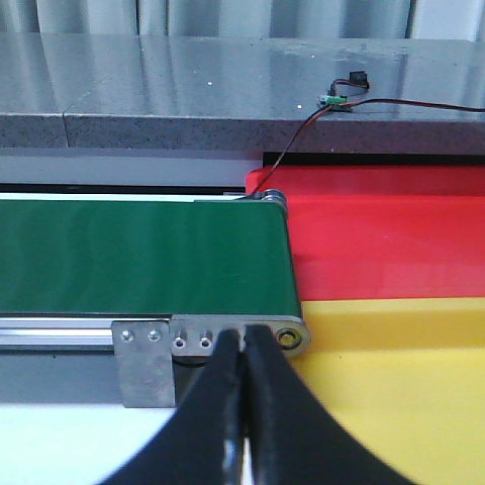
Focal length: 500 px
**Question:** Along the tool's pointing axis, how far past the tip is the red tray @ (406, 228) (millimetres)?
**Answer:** 395

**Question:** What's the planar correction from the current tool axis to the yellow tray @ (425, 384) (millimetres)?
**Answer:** right by 118 / down by 140

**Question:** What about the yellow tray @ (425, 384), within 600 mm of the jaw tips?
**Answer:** yes

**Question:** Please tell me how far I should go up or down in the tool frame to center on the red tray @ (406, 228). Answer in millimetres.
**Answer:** down by 111

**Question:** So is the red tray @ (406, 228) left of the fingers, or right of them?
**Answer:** right

